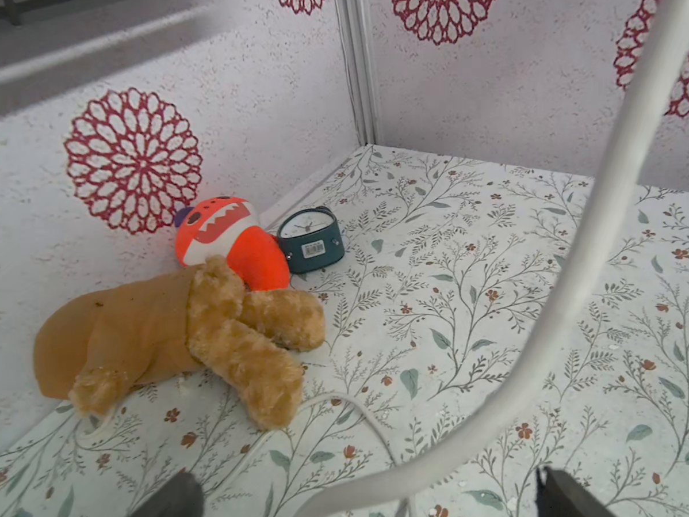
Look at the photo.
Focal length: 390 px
The side-to-side move that centers the gripper on the brown plush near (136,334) is 23.7 cm left.
The side-to-side move that centers the gripper on the alarm clock near (309,235) is 9.6 cm left.
The axial distance from the jaws to the brown plush is 24.9 cm.
Along where the gripper points, the separation between its tips and the alarm clock near (309,235) is 42.2 cm.
